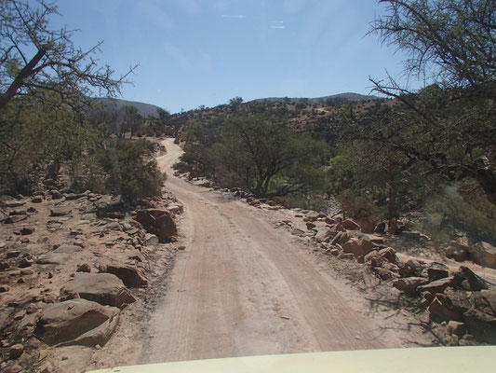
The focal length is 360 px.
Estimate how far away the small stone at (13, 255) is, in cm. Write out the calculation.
Edges: (6, 255), (20, 252)
True size: about 32.5 cm
Apparent size = sqrt((20 - 6)^2 + (255 - 252)^2) = 14 px
Distance = focal length * true size / apparent size = 360 * 32.5 / 14 = 835.7 cm
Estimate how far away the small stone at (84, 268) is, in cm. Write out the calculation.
Edges: (76, 268), (91, 268)
True size: about 28.0 cm
Apparent size = 91 - 76 = 15 px
Distance = focal length * true size / apparent size = 360 * 28.0 / 15 = 672.0 cm
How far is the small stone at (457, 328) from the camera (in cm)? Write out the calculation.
Edges: (446, 328), (466, 328)
True size: about 26.9 cm
Apparent size = 466 - 446 = 20 px
Distance = focal length * true size / apparent size = 360 * 26.9 / 20 = 484.2 cm
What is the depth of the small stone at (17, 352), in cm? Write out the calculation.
Edges: (16, 343), (16, 359)
True size: about 18.5 cm
Apparent size = 359 - 343 = 16 px
Distance = focal length * true size / apparent size = 360 * 18.5 / 16 = 416.2 cm
